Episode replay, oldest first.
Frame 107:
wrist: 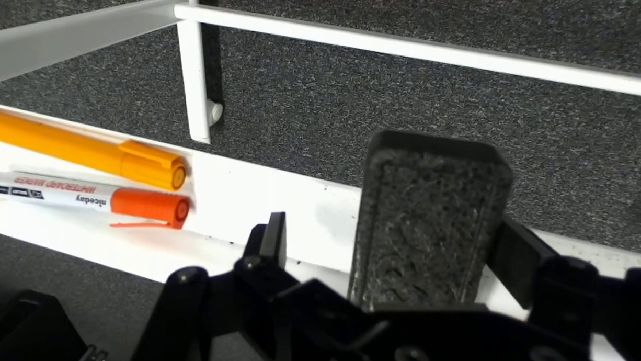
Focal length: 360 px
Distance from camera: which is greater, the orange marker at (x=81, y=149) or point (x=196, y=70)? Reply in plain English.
Farther: point (x=196, y=70)
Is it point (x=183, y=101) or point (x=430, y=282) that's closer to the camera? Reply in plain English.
Point (x=430, y=282) is closer.
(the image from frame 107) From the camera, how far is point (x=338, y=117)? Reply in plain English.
Somewhere near 100.9cm.
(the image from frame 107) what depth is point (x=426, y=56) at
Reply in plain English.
The camera is 71.7cm from point (x=426, y=56).
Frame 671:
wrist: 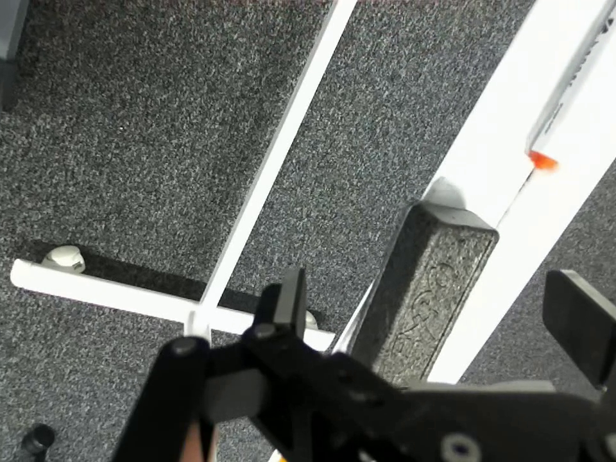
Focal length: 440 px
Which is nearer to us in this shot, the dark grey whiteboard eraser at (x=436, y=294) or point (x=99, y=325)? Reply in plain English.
The dark grey whiteboard eraser at (x=436, y=294) is closest.
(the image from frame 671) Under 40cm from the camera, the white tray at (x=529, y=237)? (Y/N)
Y
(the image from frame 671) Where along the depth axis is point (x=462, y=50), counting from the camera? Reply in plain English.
I'd estimate 101.9cm.
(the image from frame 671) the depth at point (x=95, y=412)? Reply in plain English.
Roughly 124.0cm from the viewpoint.
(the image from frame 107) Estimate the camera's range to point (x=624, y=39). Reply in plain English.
It's 76.4cm away.
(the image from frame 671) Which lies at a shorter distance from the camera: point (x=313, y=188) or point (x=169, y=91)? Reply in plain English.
Point (x=169, y=91), it seems.
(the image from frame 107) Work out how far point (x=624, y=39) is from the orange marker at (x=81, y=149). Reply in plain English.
roughly 99.4cm
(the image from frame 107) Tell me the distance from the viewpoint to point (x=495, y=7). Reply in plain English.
Close to 78.5cm.
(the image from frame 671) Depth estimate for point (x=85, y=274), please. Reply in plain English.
About 104.6cm from the camera.
